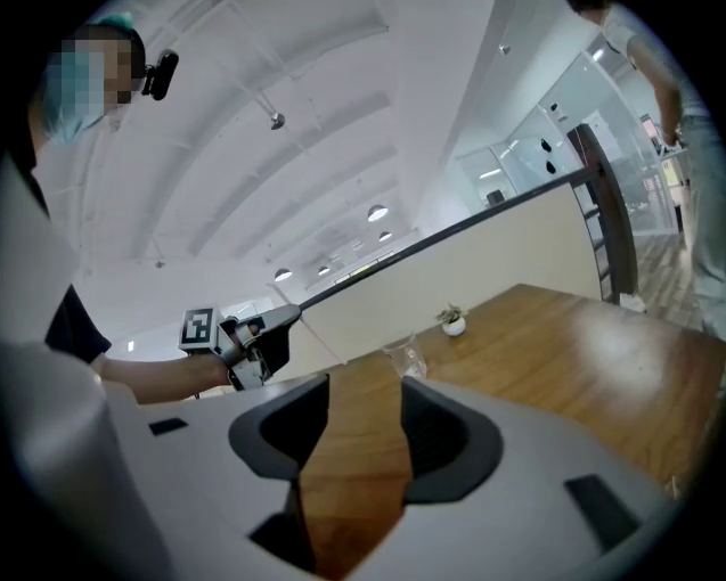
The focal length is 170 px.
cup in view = Yes
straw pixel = x=312, y=330
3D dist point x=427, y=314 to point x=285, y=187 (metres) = 4.09
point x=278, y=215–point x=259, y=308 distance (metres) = 4.13
